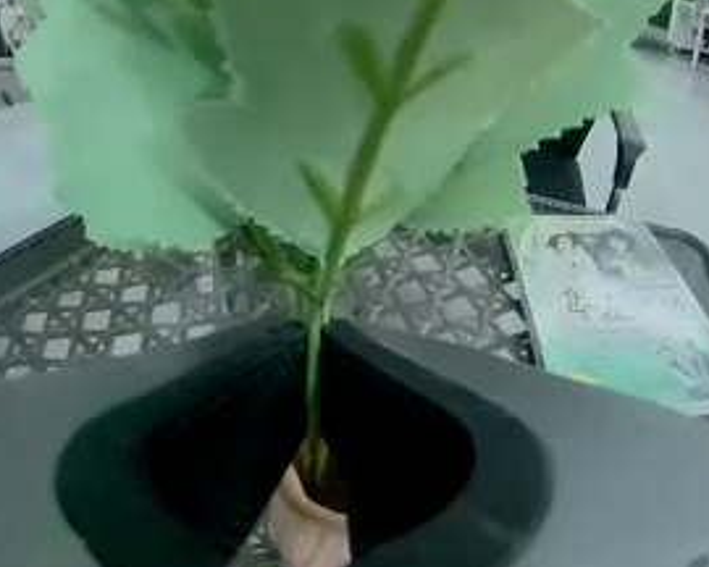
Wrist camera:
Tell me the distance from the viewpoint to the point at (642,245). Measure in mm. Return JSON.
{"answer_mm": 345}
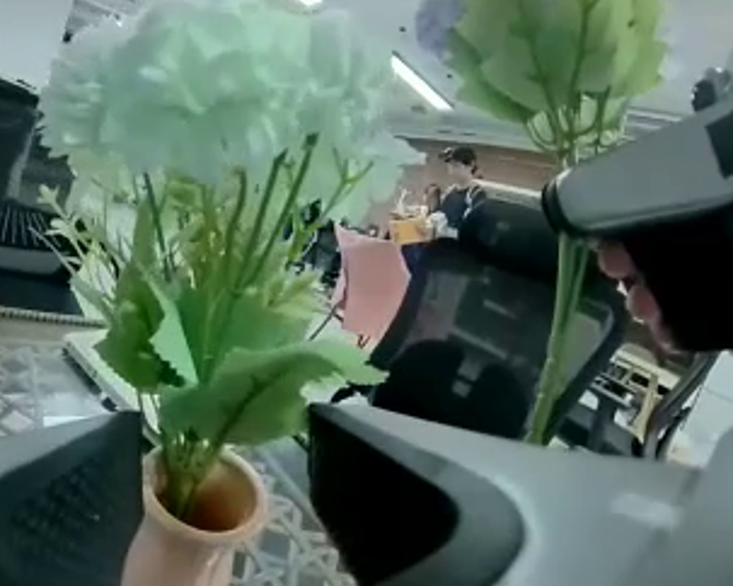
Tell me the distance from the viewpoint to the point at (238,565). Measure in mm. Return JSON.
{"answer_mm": 224}
